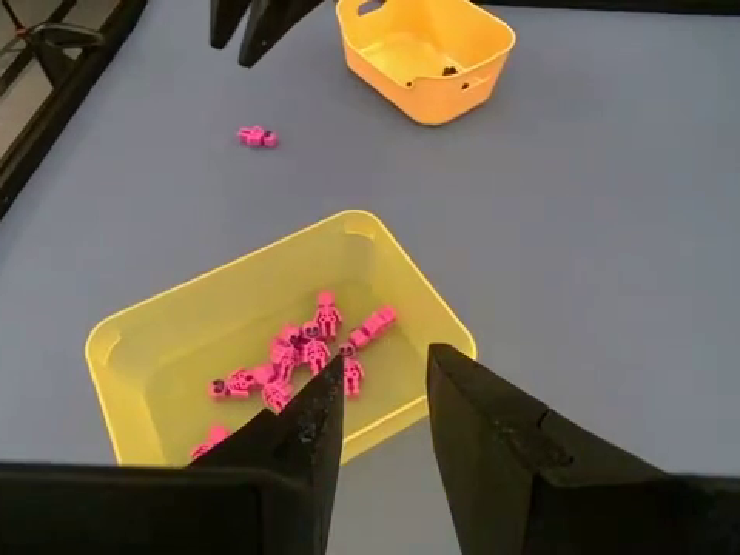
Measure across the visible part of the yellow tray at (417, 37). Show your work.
Physical size ≈ 14.3 cm
Edge pixels: (347, 62), (503, 62)
Size in pixels = 503 - 347 = 156 px
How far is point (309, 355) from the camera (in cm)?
31.7
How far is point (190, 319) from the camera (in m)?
0.31
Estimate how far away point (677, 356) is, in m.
0.32
